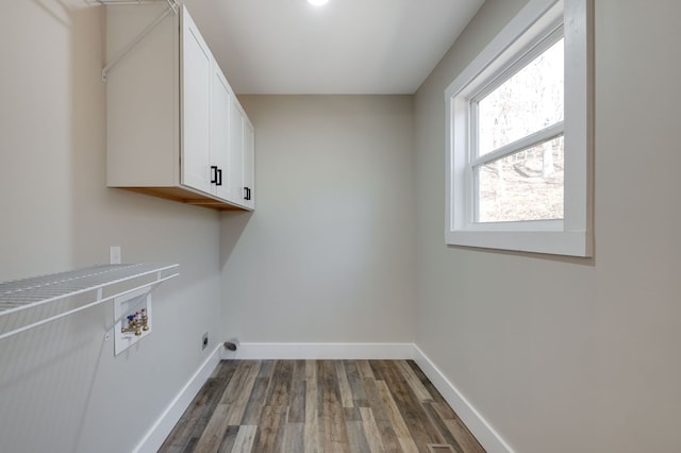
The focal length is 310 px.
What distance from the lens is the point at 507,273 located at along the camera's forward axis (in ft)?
5.10

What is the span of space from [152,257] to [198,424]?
3.53 feet

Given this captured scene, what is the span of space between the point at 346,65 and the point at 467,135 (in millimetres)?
1046

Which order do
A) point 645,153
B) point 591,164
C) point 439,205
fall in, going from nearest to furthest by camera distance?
point 645,153, point 591,164, point 439,205

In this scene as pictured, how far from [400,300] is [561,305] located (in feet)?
5.80

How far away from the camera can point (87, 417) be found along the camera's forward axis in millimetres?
1194

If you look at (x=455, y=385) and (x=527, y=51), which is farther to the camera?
(x=455, y=385)

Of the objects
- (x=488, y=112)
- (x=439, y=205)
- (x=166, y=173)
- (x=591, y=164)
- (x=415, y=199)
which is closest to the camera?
(x=591, y=164)

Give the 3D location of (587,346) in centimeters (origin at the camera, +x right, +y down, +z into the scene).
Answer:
(86, 42, 109)

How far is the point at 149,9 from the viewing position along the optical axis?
1.29 metres

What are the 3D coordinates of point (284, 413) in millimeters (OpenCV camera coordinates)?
(-361, 1208, 2018)

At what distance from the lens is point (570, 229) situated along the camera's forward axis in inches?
45.1

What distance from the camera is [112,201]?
53.0 inches

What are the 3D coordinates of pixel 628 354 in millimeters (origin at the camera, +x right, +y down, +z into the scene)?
(870, 388, 943)

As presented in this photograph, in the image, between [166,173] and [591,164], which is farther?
[166,173]

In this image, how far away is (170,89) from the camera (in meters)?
1.30

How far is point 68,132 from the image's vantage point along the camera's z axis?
44.3 inches

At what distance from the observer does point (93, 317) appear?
1232 millimetres

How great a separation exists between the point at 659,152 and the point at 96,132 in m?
1.90

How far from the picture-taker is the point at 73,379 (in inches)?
44.5

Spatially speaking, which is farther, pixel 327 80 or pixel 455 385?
pixel 327 80

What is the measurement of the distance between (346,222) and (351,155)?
2.04 feet

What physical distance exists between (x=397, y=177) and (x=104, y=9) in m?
2.25
